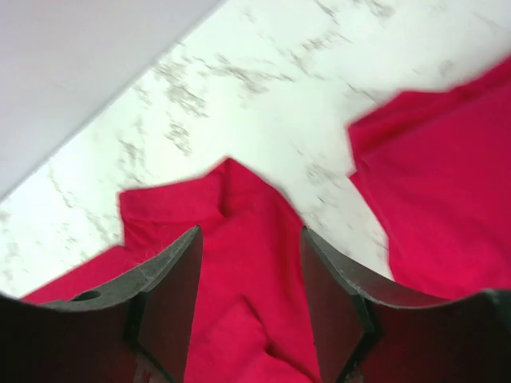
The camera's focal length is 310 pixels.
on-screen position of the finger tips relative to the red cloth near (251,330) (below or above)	above
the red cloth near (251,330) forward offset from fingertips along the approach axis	1.0 centimeters
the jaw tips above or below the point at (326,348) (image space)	above
